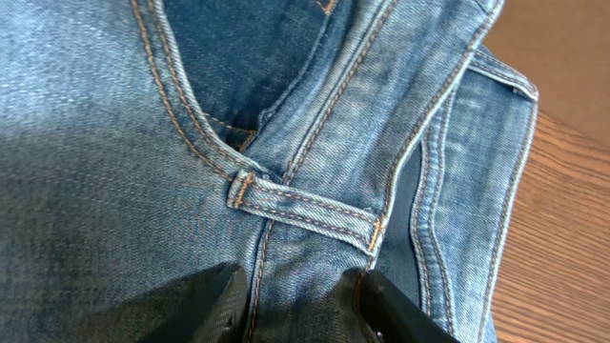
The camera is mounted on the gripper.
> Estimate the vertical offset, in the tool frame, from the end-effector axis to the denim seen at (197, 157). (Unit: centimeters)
Up 3.2 cm
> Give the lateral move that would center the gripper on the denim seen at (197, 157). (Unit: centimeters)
Left 3.5 cm
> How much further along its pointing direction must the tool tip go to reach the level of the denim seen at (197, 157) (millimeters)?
About 22 mm
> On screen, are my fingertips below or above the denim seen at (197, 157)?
Below
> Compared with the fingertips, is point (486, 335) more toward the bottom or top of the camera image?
Bottom
